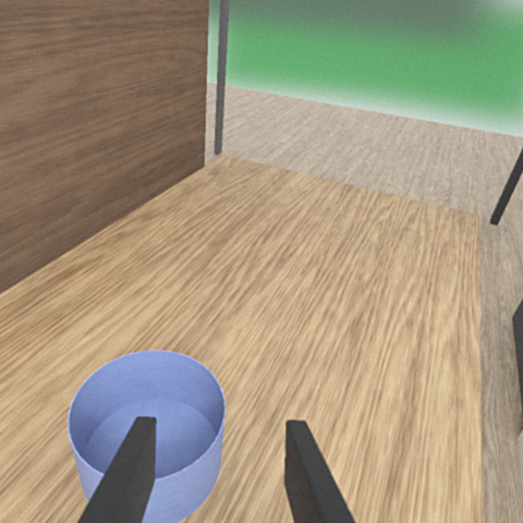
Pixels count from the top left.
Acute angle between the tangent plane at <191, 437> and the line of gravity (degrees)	90 deg
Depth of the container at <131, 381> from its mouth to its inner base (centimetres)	7.6 cm
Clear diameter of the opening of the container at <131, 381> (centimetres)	13.5 cm
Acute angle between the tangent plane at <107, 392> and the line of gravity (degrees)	0 deg
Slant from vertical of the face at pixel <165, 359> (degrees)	0 deg
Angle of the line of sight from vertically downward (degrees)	57 deg
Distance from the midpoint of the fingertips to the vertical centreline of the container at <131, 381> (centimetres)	17.9 cm
